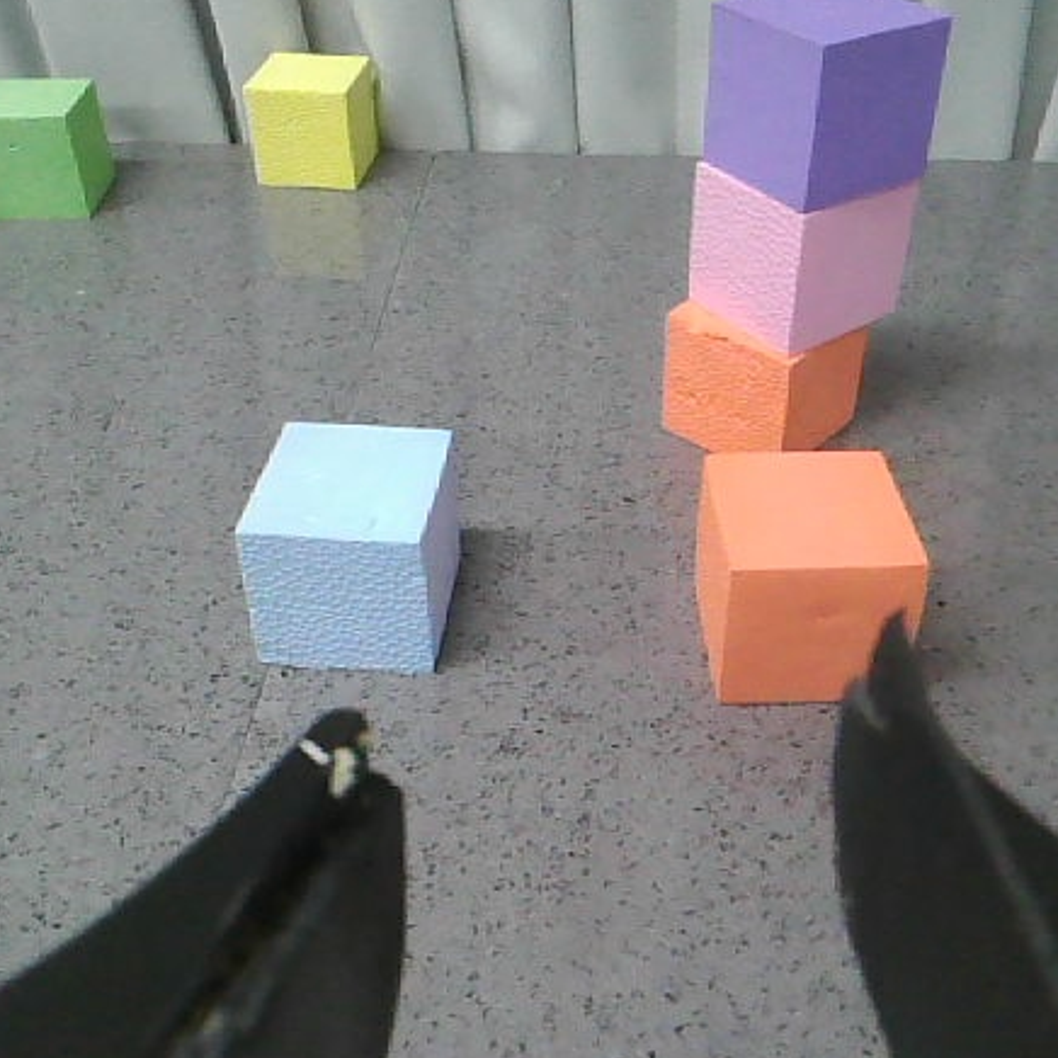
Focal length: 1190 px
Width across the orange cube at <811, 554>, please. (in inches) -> 3.1 in
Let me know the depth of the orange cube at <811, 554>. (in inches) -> 14.5 in
